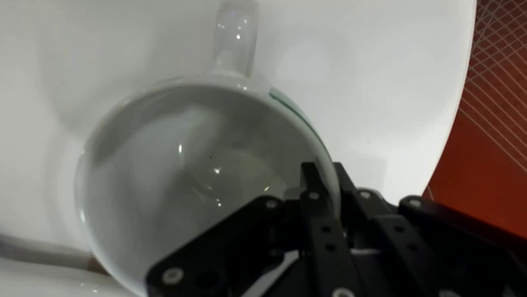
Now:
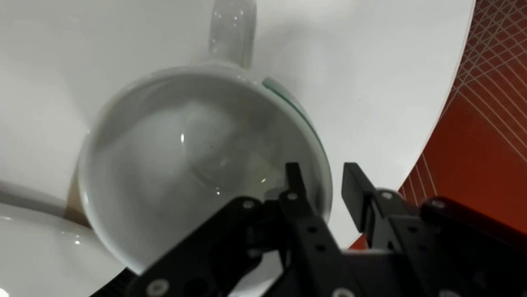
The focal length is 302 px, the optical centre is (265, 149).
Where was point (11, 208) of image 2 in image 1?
[38, 269]
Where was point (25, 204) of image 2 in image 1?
[49, 259]
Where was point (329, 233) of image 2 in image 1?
on the gripper
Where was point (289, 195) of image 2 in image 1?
on the gripper
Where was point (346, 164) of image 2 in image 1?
moved
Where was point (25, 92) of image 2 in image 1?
[40, 152]
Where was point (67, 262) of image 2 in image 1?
out of view
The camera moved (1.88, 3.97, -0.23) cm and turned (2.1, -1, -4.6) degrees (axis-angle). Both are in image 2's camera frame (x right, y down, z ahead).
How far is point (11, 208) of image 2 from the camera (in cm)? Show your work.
Match in image 1: (38, 269)
Lens distortion: small
Without the rotation = (38, 269) rotated by (-2.1, 1, 4.6) degrees = (34, 262)
Disparity in y = 262 - 208 = 54 px
Pixels from centre = 262 - 149 = 113 px
Depth = (focal length × move down - pixels from centre × move ahead) / disparity = (302 × 3.97 - 113 × (-0.23)) / 54 = (1198.94 - (-25.99)) / 54 = 1224.93 / 54 = 22.7 cm
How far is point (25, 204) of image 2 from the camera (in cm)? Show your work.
Match in image 1: (49, 259)
Lens distortion: small
Without the rotation = (49, 259) rotated by (-2.1, 1, 4.6) degrees = (46, 253)
Disparity in y = 253 - 204 = 49 px
Pixels from centre = 253 - 149 = 104 px
Depth = (focal length × move down - pixels from centre × move ahead) / disparity = (302 × 3.97 - 104 × (-0.23)) / 49 = (1198.94 - (-23.92)) / 49 = 1222.86 / 49 = 25.0 cm
